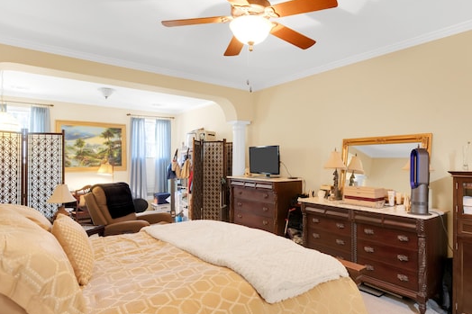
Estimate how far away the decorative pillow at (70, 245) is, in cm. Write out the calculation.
Edges: (57, 214), (91, 277)
Physical size ≈ 38.9 cm
Size in pixels = √((91 - 57)² + (277 - 214)²) = 72 px
Focal length ≈ 290 px
Depth = focal length × physical size / size in pixels = 290 × 38.9 / 72 = 156.7 cm
